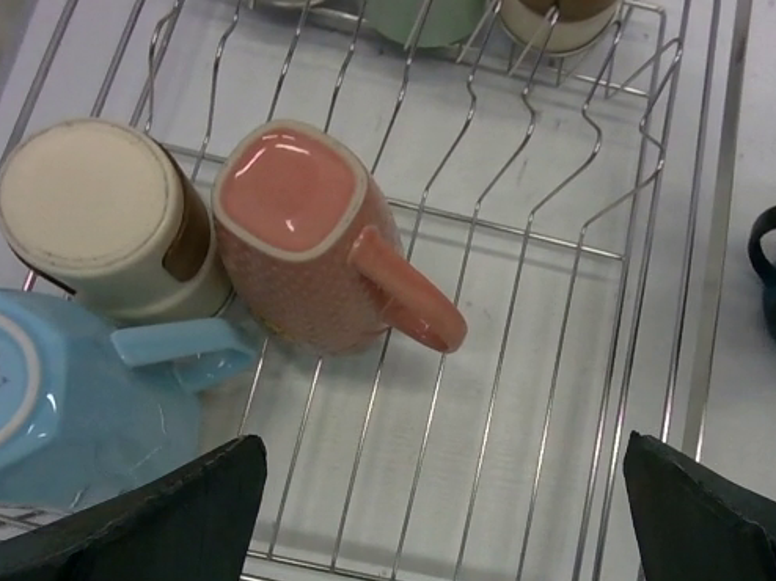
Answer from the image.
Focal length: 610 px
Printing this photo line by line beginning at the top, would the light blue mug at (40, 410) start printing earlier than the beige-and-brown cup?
No.

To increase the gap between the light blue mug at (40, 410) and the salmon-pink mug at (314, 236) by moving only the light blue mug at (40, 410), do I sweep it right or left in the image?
Left.

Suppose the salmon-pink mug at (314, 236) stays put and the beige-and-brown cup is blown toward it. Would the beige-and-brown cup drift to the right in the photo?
Yes.

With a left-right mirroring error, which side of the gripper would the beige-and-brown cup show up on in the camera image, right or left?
Right.

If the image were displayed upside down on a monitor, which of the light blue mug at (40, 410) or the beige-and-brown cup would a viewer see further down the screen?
The beige-and-brown cup.

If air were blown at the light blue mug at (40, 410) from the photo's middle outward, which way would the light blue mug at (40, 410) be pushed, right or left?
Left.

